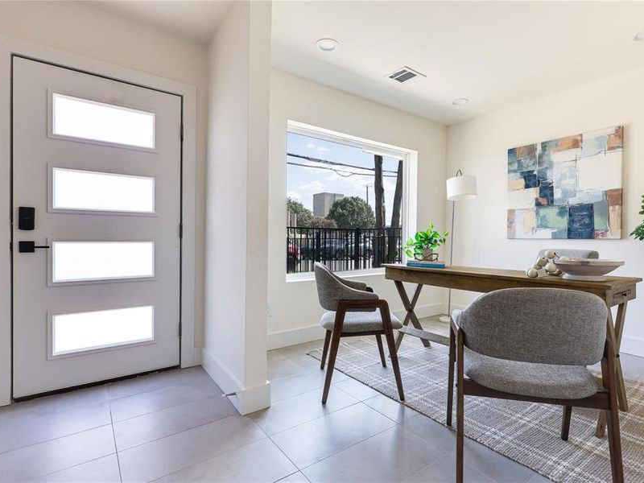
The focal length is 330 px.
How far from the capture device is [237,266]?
2161mm

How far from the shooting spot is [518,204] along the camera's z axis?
3.76m

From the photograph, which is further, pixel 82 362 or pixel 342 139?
pixel 342 139

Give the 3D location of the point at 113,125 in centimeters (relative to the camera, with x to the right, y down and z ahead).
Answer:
(-154, -87, 251)

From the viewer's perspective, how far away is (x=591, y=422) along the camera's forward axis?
1.83 meters

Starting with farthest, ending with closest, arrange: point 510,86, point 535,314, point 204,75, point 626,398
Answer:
point 510,86
point 204,75
point 626,398
point 535,314

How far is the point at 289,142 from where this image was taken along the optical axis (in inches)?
136

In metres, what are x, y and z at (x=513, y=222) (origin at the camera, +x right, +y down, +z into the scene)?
(2.31, -0.23, 3.81)

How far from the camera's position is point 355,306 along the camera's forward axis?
212 centimetres

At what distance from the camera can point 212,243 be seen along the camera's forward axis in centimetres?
266

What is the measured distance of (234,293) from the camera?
2214mm

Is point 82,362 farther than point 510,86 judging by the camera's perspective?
No

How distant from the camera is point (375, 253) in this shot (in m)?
4.17

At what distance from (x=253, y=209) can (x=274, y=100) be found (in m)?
1.62

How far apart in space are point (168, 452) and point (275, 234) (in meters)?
1.96

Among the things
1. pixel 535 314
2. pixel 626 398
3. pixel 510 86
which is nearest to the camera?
pixel 535 314

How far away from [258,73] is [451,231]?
3.48 meters

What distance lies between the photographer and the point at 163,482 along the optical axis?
4.79 ft

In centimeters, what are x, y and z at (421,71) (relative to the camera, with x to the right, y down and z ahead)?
(97, -165, 311)

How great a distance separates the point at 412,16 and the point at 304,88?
1.34 metres

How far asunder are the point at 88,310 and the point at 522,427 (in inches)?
116

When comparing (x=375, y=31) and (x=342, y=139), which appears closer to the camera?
(x=375, y=31)

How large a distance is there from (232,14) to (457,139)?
11.1 feet
